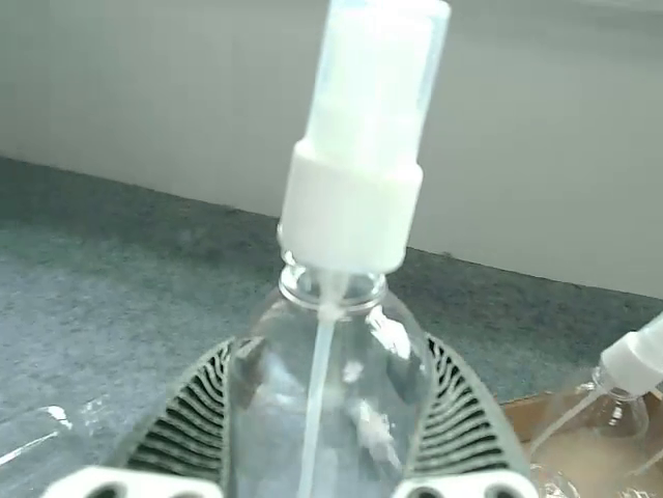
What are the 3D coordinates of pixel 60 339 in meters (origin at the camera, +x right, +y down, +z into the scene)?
(-0.211, 0.067, 0.350)

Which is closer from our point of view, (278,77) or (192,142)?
(278,77)

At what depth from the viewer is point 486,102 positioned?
1.298ft

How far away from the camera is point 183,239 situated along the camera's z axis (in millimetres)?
475

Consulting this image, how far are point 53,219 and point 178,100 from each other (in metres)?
0.179

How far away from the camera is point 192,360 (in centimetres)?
34.3

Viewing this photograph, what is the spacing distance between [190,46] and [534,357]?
0.419 meters

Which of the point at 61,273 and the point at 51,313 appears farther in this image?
the point at 61,273

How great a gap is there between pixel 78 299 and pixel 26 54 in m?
0.312

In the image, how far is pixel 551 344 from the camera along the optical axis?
388 mm

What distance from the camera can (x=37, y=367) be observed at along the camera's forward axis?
0.326m

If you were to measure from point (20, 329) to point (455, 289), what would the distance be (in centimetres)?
36.1

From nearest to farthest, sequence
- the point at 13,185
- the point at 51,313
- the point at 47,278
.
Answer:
1. the point at 51,313
2. the point at 47,278
3. the point at 13,185

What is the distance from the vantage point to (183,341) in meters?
0.358

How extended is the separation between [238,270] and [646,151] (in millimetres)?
362

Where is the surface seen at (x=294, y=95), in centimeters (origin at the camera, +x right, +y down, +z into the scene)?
(-4.7, -14.6, 44.6)

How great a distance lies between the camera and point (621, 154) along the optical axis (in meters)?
0.384

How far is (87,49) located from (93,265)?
0.233m

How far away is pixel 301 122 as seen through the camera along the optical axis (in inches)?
18.05

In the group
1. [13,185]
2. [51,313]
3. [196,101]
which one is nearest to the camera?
[51,313]

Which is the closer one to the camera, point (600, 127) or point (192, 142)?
point (600, 127)

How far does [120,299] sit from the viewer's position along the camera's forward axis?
392mm

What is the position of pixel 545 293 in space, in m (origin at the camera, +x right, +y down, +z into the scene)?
(0.192, 0.041, 0.445)
